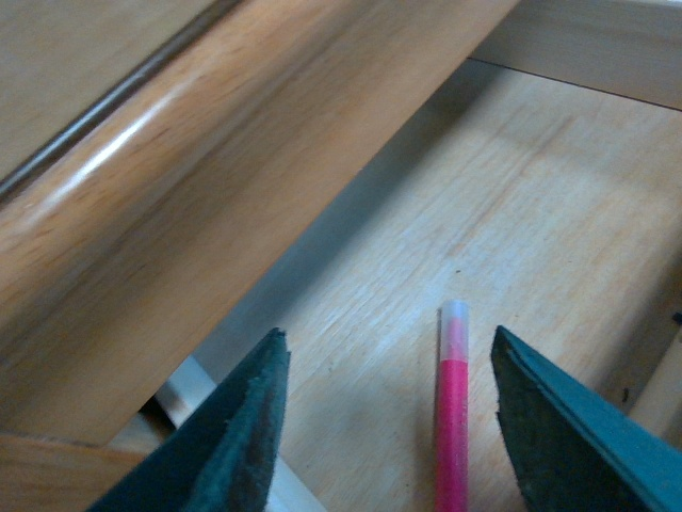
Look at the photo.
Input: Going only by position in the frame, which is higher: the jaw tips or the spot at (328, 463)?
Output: the jaw tips
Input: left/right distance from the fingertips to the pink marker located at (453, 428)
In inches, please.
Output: 2.0 right
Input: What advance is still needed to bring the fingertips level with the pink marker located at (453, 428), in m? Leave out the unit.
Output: 0.075
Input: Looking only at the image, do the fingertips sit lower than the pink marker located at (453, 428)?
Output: no
